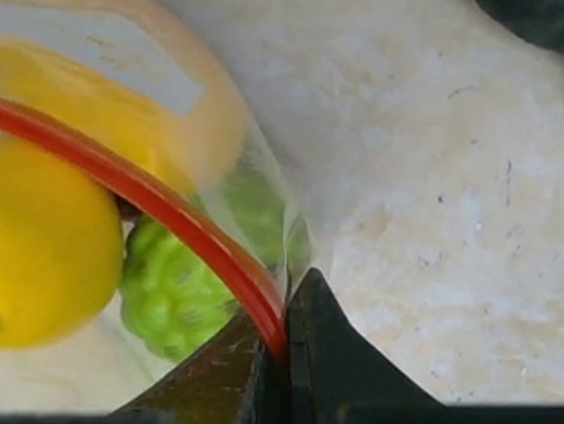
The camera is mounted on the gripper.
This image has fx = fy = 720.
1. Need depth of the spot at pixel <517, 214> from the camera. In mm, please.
roughly 382 millimeters
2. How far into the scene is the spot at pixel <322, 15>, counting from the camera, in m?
roughly 0.36 meters
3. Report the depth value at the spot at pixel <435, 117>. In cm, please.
roughly 37 centimeters
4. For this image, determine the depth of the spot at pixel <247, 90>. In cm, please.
roughly 36 centimeters
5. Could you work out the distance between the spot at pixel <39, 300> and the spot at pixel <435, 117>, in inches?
roughly 9 inches
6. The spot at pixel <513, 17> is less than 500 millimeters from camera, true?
yes
